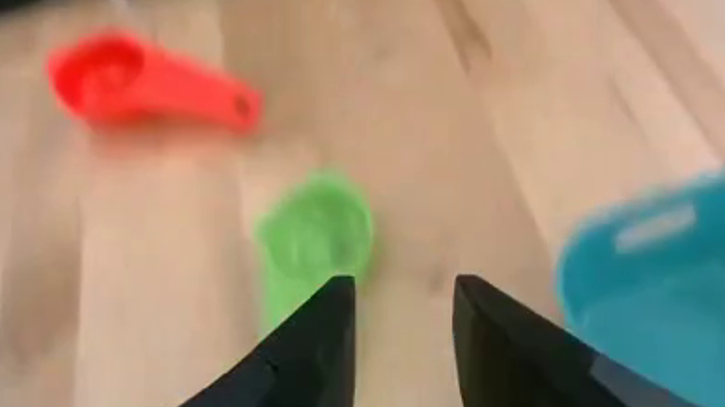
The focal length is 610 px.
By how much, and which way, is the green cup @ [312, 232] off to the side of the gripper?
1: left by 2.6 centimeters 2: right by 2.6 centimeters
1: left by 2.6 centimeters
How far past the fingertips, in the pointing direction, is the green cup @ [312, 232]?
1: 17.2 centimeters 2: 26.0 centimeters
1: 17.2 centimeters
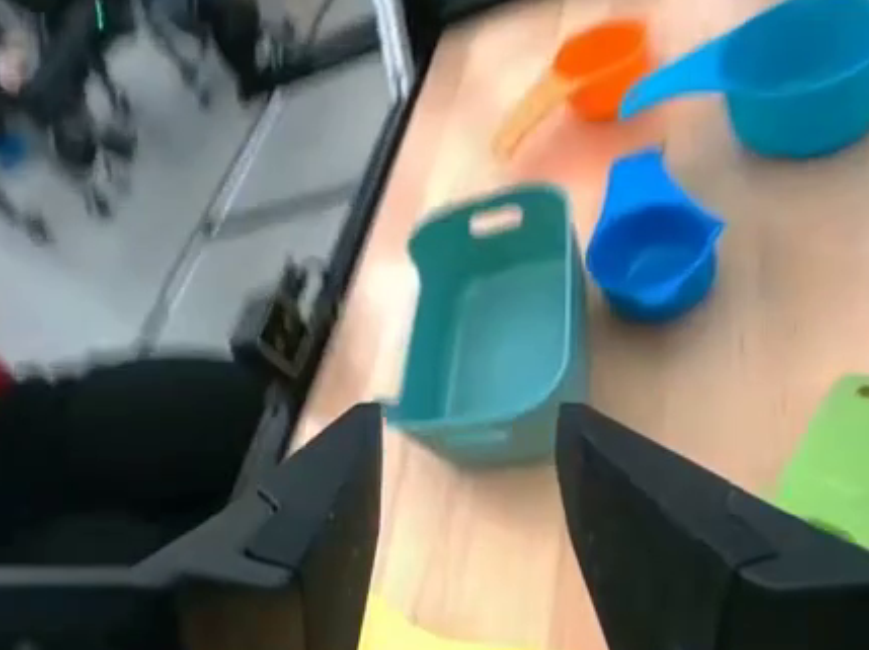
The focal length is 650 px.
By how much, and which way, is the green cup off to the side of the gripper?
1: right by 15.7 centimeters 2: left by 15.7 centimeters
1: right by 15.7 centimeters
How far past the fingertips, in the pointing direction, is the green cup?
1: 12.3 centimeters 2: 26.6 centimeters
1: 12.3 centimeters
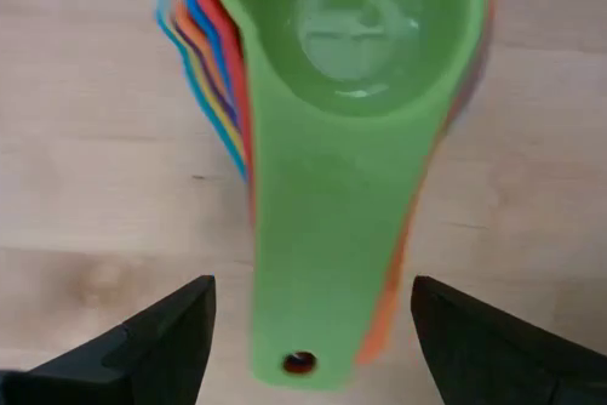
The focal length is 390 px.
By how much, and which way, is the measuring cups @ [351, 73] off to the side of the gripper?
Right by 0.8 centimeters.
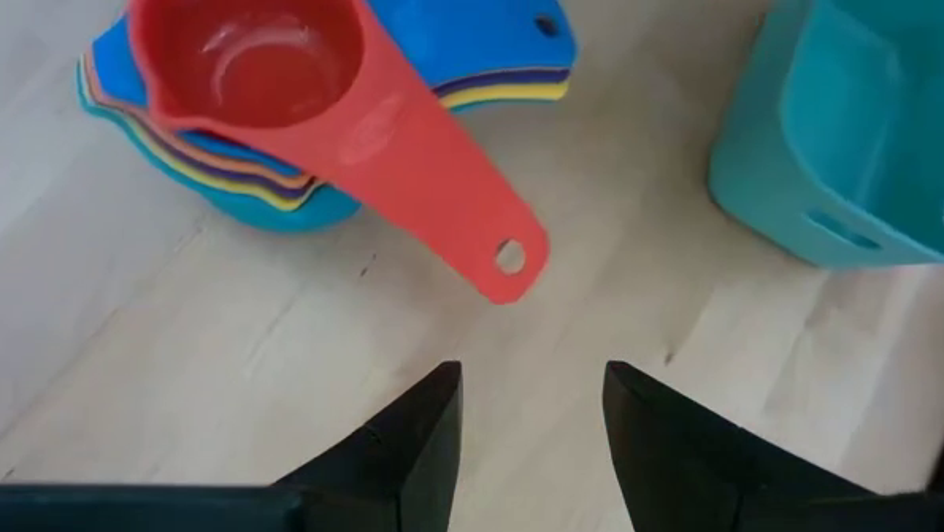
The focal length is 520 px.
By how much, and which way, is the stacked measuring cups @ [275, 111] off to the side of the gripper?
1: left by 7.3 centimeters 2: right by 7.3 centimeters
1: left by 7.3 centimeters
